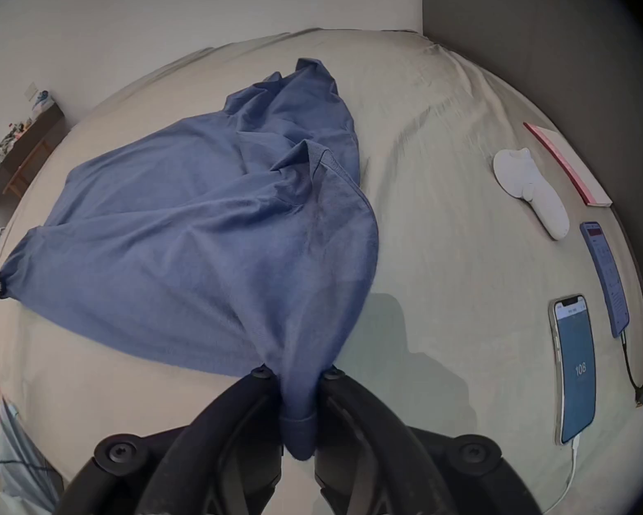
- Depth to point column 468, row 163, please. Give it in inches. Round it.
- ~10in
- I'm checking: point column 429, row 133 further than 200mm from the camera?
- yes
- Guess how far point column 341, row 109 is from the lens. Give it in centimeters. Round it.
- ~29cm
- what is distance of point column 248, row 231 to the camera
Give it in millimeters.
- ~194mm
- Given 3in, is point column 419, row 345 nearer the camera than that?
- no
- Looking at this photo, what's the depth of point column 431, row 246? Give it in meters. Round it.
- ~0.19m
